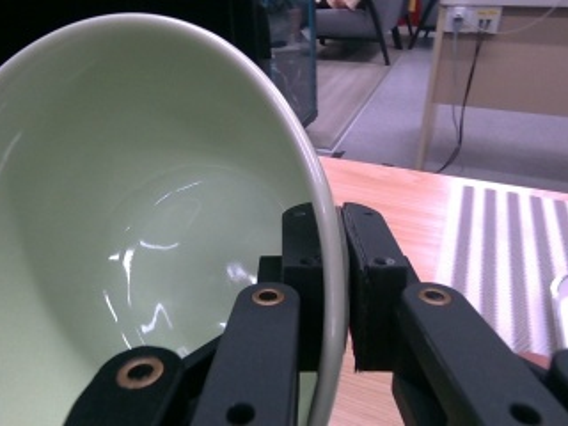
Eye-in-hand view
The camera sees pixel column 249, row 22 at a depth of 129.6 cm.
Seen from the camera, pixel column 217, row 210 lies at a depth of 15.2 cm.
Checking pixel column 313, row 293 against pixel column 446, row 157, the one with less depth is pixel column 313, row 293.
